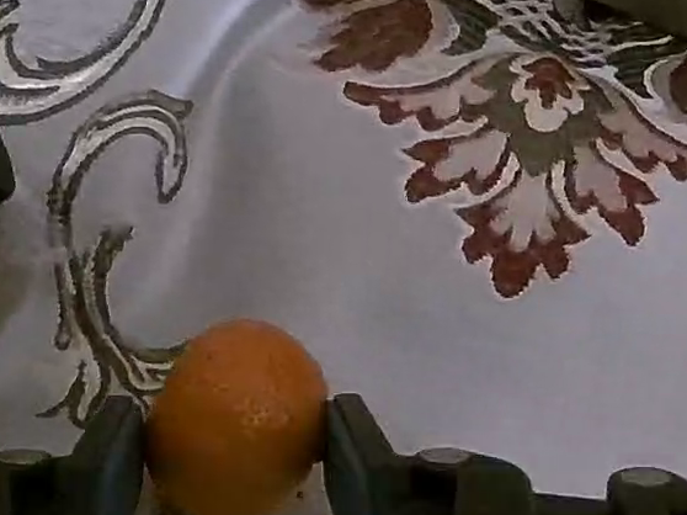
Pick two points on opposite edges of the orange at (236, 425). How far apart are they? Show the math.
Real span ≈ 3.0 cm
Opposite edges: (180, 510), (293, 340)
Span in the image = √((293 - 180)² + (510 - 340)²) = 204 px
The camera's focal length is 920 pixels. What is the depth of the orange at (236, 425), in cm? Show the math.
Depth = focal length × real span / span in the image = 920 × 3.0 / 204 = 13.5 cm
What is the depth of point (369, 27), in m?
0.215
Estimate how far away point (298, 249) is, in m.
0.194
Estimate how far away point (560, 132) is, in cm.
18.9
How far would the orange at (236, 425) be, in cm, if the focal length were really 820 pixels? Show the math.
Depth = focal length × real span / span in the image = 820 × 3.0 / 204 = 12.1 cm
